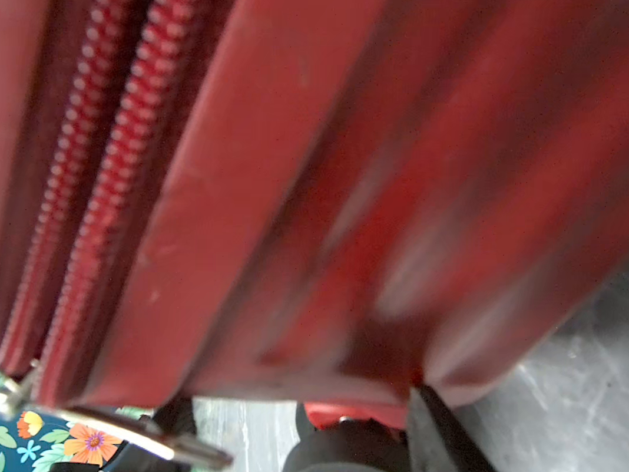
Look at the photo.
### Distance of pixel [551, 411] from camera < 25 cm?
Yes.

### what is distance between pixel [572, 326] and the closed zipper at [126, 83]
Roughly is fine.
14 cm.

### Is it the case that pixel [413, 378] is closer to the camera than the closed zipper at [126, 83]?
No.

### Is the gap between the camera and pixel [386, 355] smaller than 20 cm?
Yes.

